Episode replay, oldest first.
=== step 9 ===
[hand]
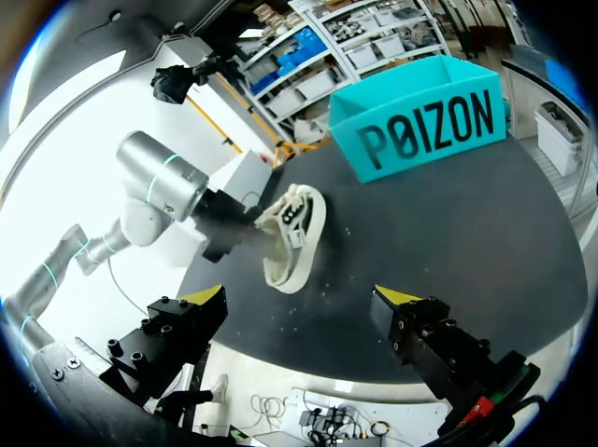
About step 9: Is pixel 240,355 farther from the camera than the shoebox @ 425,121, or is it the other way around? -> Pixel 240,355
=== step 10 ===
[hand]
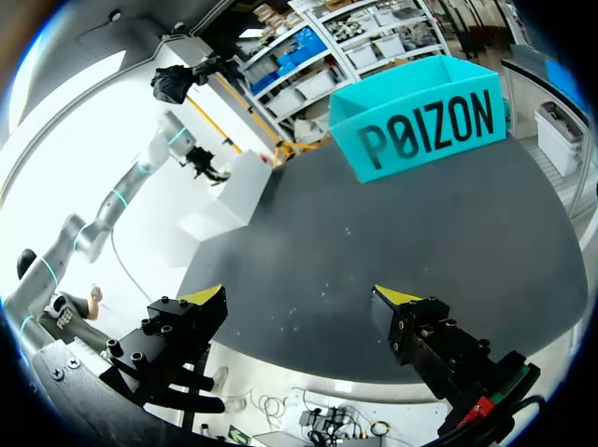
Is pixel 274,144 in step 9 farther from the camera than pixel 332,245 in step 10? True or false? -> True
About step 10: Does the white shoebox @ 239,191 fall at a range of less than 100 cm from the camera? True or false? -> True
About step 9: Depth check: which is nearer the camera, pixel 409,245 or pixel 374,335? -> Pixel 374,335
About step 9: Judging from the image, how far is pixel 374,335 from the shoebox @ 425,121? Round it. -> 37 cm
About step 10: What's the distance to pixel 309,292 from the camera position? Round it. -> 34 cm
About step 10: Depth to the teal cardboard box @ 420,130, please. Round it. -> 29 cm
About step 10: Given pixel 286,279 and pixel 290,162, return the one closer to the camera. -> Pixel 286,279
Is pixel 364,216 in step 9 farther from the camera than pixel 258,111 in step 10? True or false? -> False
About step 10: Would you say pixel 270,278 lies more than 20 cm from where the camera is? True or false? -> True
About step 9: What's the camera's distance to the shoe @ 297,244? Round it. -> 37 cm
